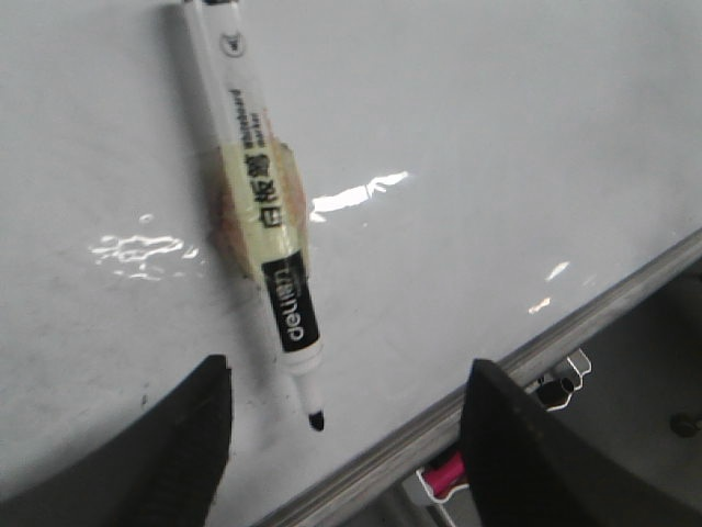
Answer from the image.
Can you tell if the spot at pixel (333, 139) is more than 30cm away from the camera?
no
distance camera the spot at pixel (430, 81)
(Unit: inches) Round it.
Somewhere near 9in.
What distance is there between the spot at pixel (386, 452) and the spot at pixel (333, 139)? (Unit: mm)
About 127mm.
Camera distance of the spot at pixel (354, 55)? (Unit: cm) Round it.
About 20cm from the camera.
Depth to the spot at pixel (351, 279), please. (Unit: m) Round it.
It's roughly 0.21m from the lens.
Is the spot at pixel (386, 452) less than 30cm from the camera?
yes
